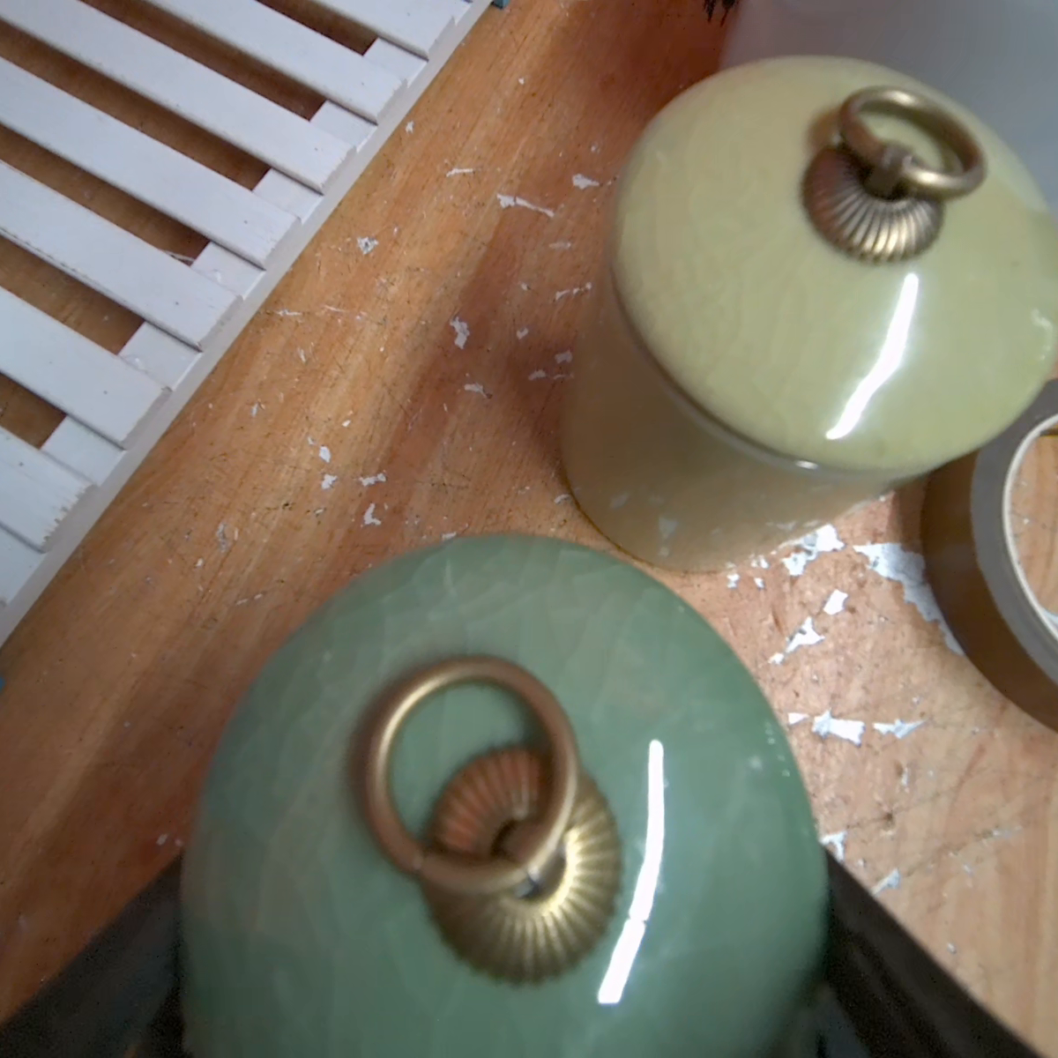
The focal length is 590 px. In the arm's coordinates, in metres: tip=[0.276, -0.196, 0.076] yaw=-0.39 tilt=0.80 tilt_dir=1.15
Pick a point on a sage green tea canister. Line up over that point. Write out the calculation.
Sage green tea canister: pixel (592, 839)
Spot straight below the gripper: (501, 847)
Gap right in the picture ≈ 0.008 m
Gap up in the picture ≈ 0.008 m
Picture right, in the arm's axes = (cos(yaw), sin(yaw)) = (cos(-0.39), sin(-0.39)) = (0.925, -0.380)
Picture up, in the arm's axes = (-sin(yaw), cos(yaw)) = (0.380, 0.925)
Move = gap right * picture right + gap up * picture up = 0.008 * (0.925, -0.380) + 0.008 * (0.380, 0.925) = (0.010, 0.004) m
Goal = tip + move = (0.276, -0.196) + (0.010, 0.004) = (0.286, -0.192) m
Length of the move = sqrt(0.010^2 + 0.004^2) = 0.011 m
Lined up before moving (within 0.02 m)? 0.011 < 0.02, so yes
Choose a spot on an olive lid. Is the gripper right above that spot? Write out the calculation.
Olive lid: pixel (863, 365)
Spot straight below the gripper: (501, 847)
Gap right in the picture ≈ 0.055 m
Gap up in the picture ≈ 0.066 m
Picture right, in the arm's axes = (cos(yaw), sin(yaw)) = (cos(-0.39), sin(-0.39)) = (0.925, -0.380)
Picture up, in the arm's axes = (-sin(yaw), cos(yaw)) = (0.380, 0.925)
Move = gap right * picture right + gap up * picture up = 0.055 * (0.925, -0.380) + 0.066 * (0.380, 0.925) = (0.076, 0.040) m
Goal = tip + move = (0.276, -0.196) + (0.076, 0.040) = (0.352, -0.156) m
Length of the move = sqrt(0.076^2 + 0.040^2) = 0.086 m
Lined up (within 0.02 m)? 0.086 >= 0.02, so no
